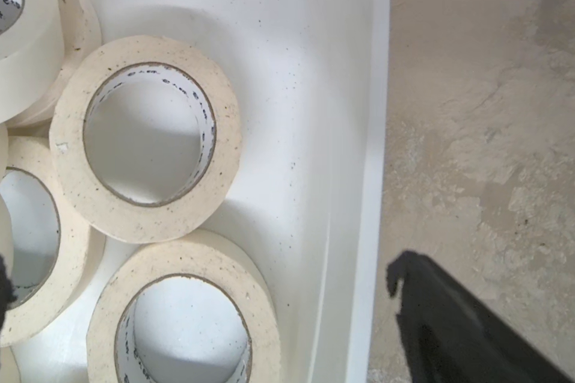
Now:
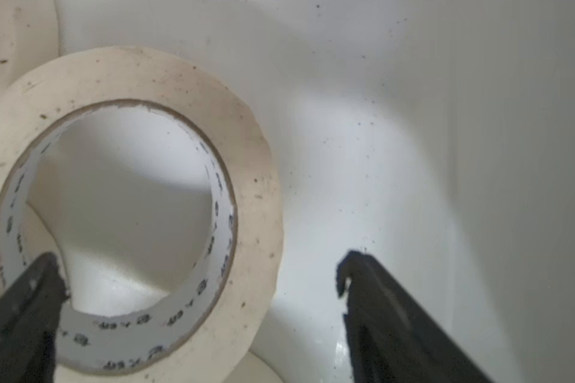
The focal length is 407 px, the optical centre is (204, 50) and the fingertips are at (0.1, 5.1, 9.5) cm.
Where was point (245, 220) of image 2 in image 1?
[220, 129]
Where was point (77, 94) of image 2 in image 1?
[127, 58]
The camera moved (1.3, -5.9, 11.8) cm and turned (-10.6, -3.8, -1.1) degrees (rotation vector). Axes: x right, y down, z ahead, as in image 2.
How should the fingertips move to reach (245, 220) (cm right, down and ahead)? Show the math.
In image 1: (220, 129)
Lens distortion: small
Corrected for the turn = (220, 129) rotated by (10.6, 3.8, 1.1) degrees = (246, 53)
Parallax in y = 53 - 220 = -167 px
Pixels from centre = 53 - 50 = 3 px
Depth = (focal length × move down - pixels from centre × move ahead) / parallax = (407 × (-5.9) - 3 × 11.8) / (-167) = (-2401.3 - 35.4) / (-167) = -2436.7 / (-167) = 14.6 cm
Right of the camera ≈ 1.5 cm
Down from the camera ≈ 5.7 cm
From the fingertips = (right, down, depth) - fingertips = (1.5, 5.7, 14.6) - (0.1, 5.1, 9.5) = (1.4, 0.6, 5.1) cm
If I closed now, would that point be between the fingertips? no
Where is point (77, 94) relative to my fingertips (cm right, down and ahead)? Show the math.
In image 1: (127, 58)
Lens distortion: small
Corrected for the turn = (127, 58) rotated by (10.6, 3.8, 1.1) degrees = (154, -19)
Parallax in y = -19 - 94 = -113 px
Pixels from centre = -19 - 50 = -69 px
Depth = (focal length × move down - pixels from centre × move ahead) / parallax = (407 × (-5.9) - (-69) × 11.8) / (-113) = (-2401.3 - (-814.2)) / (-113) = -1587.1 / (-113) = 14.0 cm
Right of the camera = (x - centre x) × depth / focal length = (77 - 204) × 14.0 / 407 = -4.4 cm
Down from the camera = (y - centre y) × depth / focal length = (94 - 50) × 14.0 / 407 = 1.5 cm
From the fingertips = (right, down, depth) - fingertips = (-4.4, 1.5, 14.0) - (0.1, 5.1, 9.5) = (-4.5, -3.6, 4.5) cm
If I closed now, would that point be between the fingertips? no
